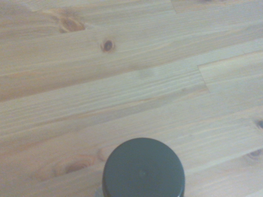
What's the depth of the spot at 164,100 in this frame? In inches, please. Return JSON. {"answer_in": 13.8}
How far does the camera sit from the spot at 65,176? In inches, please. Return JSON. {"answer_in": 11.6}
What's the camera's distance to the spot at 126,58? In inches, please. Return JSON. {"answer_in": 14.4}
I want to know how far the spot at 21,110 is from the camera. In inches, please. Return JSON. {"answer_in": 12.4}
Compute the depth of the spot at 190,120 in camera coordinates. In inches, please. Return JSON. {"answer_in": 13.7}
Depth reading at the spot at 87,12? In inches, please. Return JSON. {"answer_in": 15.0}
Measure the straight-line distance from the spot at 175,103 to the spot at 87,12. In inches, please. Return JSON. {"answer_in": 7.6}
How far back from the lens is the spot at 175,103? In inches, please. Return JSON. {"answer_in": 13.9}
